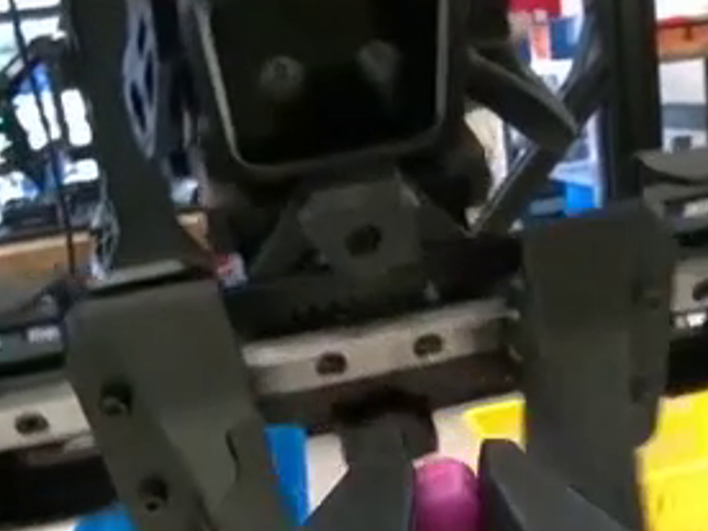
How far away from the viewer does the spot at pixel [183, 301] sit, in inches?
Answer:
6.6 inches
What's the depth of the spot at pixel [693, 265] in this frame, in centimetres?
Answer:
18.5 centimetres
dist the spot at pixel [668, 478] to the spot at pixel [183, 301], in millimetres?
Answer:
280 millimetres
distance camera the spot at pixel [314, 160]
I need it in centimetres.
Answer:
17.0 centimetres
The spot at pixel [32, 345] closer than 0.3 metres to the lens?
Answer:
yep
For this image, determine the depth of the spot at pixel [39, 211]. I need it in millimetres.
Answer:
2138 millimetres
